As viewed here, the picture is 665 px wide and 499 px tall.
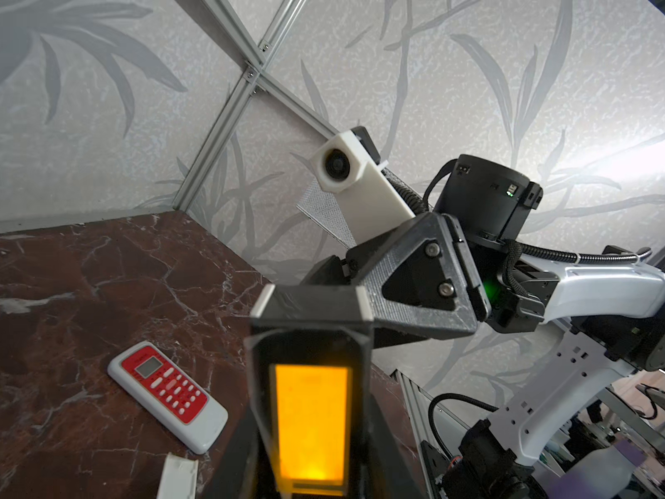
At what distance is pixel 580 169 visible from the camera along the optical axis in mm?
679

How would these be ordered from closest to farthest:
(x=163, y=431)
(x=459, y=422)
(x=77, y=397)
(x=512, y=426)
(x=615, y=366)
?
(x=77, y=397) → (x=163, y=431) → (x=615, y=366) → (x=512, y=426) → (x=459, y=422)

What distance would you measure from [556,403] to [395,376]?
1.380 feet

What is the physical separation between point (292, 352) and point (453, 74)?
0.767 m

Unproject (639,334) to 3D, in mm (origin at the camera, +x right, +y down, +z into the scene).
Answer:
(376, 98, 366)

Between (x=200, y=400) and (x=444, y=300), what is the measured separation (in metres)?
0.298

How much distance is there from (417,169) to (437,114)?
123 mm

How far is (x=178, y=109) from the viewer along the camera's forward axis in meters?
0.538

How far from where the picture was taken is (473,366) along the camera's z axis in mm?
786

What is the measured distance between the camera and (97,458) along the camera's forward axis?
22.7 centimetres

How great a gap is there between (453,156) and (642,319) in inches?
17.42

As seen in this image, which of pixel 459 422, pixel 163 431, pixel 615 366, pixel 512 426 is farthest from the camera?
pixel 459 422

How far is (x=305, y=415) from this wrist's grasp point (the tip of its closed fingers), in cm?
2.9

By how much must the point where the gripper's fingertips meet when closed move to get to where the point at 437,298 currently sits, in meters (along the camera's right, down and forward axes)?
(0.063, -0.025, 0.062)

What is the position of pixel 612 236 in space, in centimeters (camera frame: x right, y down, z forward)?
(66.3, -2.9, 70.1)

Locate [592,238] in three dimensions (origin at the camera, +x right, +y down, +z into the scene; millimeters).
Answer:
(621, -24, 705)

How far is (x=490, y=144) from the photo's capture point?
0.678 metres

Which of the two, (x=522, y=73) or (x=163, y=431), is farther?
(x=522, y=73)

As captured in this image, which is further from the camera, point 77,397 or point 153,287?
point 153,287

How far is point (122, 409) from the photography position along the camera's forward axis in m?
0.268

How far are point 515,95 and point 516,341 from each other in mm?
569

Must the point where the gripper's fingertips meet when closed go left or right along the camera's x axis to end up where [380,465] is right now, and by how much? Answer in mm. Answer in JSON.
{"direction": "right", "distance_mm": 17}

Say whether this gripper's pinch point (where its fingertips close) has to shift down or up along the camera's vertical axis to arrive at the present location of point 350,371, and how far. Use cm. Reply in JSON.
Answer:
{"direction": "up", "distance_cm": 2.4}

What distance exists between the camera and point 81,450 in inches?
8.83

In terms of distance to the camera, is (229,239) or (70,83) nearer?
(70,83)

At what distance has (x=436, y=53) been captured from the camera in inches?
25.58

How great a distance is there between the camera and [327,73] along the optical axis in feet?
2.187
